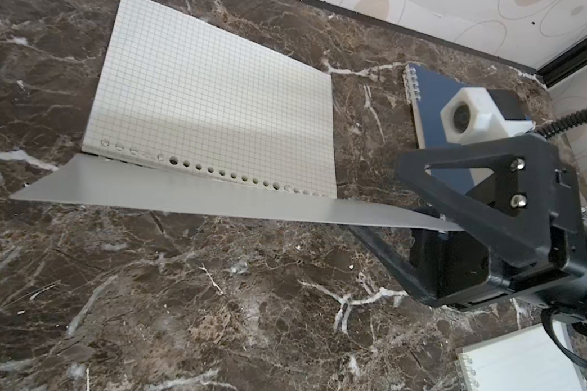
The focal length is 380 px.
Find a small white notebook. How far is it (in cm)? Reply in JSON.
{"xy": [209, 105], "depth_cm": 32.7}
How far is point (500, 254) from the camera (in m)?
0.191
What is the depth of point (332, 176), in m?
0.362
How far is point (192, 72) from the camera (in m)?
0.330
